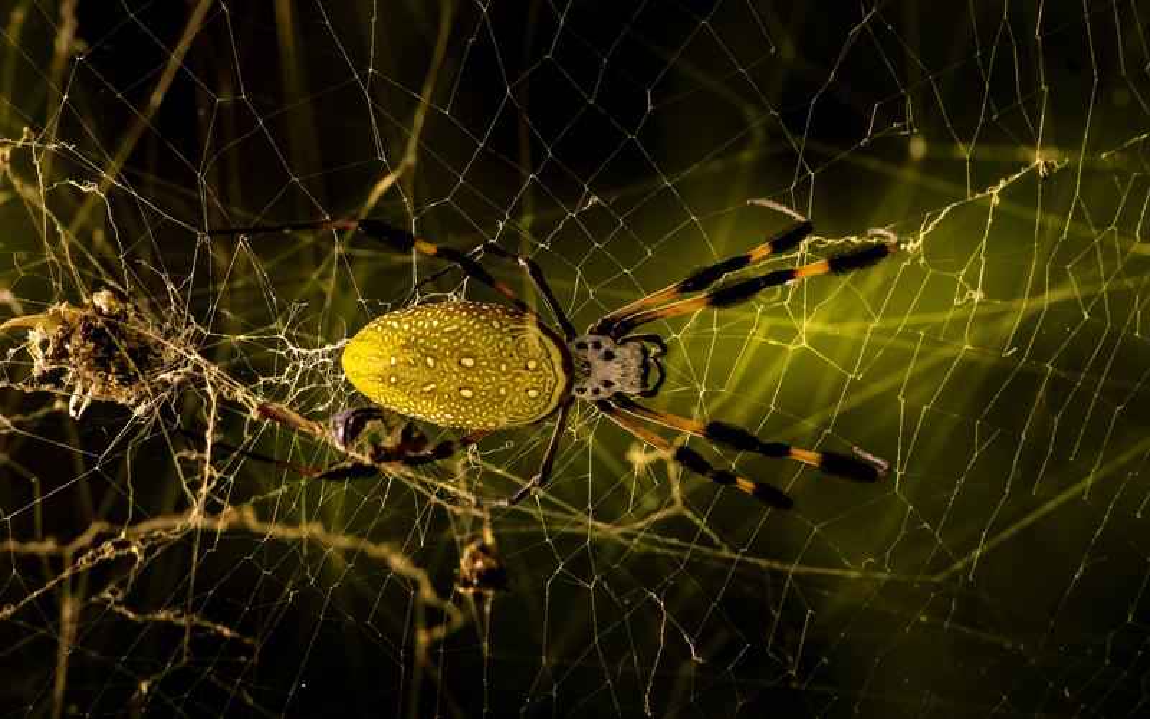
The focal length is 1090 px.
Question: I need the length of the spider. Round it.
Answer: A ruler laid along the spider would read about 7 centimetres.

